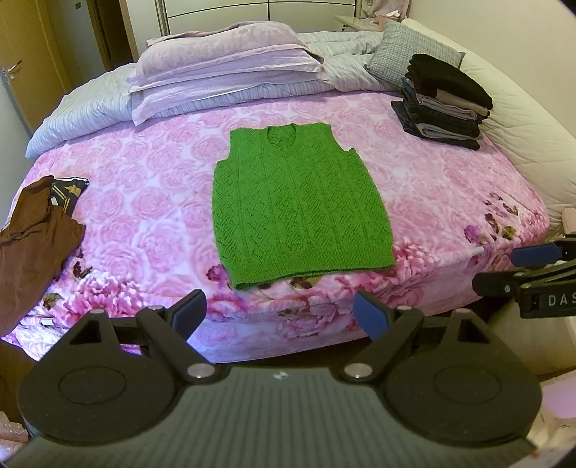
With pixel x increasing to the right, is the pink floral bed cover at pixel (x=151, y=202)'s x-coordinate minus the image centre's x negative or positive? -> Negative
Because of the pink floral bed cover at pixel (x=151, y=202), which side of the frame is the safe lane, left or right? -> Right
